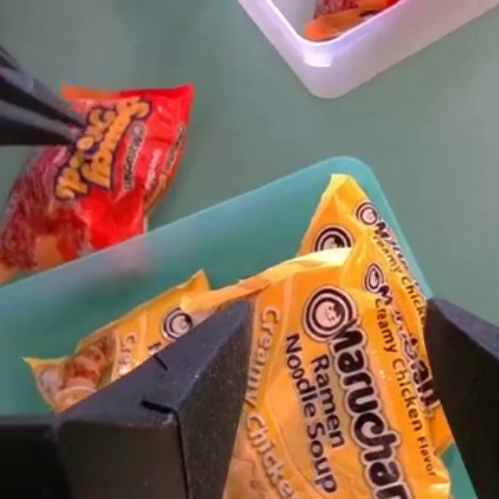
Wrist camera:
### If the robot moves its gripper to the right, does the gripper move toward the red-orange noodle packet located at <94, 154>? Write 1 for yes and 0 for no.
0

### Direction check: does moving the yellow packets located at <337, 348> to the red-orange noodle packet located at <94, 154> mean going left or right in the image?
left

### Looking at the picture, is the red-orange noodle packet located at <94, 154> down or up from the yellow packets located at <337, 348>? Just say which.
up

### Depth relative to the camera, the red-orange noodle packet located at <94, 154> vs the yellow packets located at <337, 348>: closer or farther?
farther

